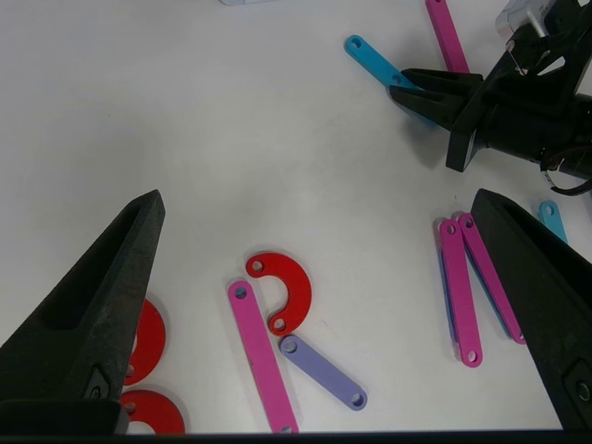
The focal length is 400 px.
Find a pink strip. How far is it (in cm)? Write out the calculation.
Location: (454, 259)
Opposite edges: (447, 220), (472, 367)
Size in pixels = √((472 − 447)² + (367 − 220)²) = 149 px
True size ≈ 13.0 cm
Depth = focal length × true size / size in pixels = 400 × 13.0 / 149 = 34.9 cm
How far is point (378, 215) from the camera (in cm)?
36.0
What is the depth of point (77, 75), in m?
0.33
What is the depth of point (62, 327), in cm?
7.7
